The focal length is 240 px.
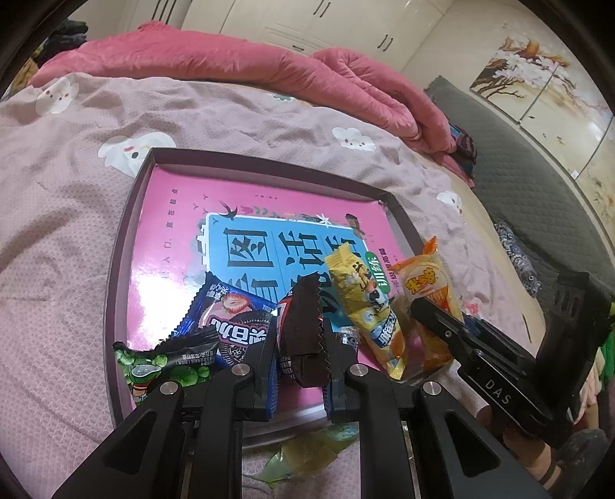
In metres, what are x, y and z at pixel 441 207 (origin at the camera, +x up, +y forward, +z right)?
(0.112, 0.409, 0.277)

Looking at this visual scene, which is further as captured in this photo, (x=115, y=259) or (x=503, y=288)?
(x=503, y=288)

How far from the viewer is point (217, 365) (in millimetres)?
107

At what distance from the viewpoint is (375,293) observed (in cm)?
17.0

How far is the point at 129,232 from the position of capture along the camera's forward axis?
0.432ft

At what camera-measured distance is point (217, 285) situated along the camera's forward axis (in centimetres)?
13.4

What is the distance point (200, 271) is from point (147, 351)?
0.284ft

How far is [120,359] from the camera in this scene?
0.073m

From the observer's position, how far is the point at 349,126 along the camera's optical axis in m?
0.416

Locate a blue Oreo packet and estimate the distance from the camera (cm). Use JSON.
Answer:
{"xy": [231, 319], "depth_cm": 12.6}

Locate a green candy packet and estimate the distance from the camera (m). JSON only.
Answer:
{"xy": [162, 365], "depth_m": 0.080}

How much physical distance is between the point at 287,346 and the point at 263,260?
11.8cm

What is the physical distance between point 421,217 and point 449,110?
1775mm

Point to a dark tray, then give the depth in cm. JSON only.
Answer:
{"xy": [129, 238], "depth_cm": 13.2}

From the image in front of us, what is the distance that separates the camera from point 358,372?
0.247 ft

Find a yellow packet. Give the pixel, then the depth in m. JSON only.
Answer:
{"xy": [365, 307], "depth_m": 0.168}

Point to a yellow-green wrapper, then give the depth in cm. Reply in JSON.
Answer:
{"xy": [308, 453], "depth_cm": 9.7}

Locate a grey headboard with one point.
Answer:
(519, 184)

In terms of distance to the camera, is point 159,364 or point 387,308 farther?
point 387,308

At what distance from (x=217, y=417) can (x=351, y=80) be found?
99.0 cm

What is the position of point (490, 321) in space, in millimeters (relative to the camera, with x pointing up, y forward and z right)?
(-105, 318, 336)

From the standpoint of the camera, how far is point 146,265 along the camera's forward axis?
14.0cm

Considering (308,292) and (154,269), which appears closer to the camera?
(308,292)
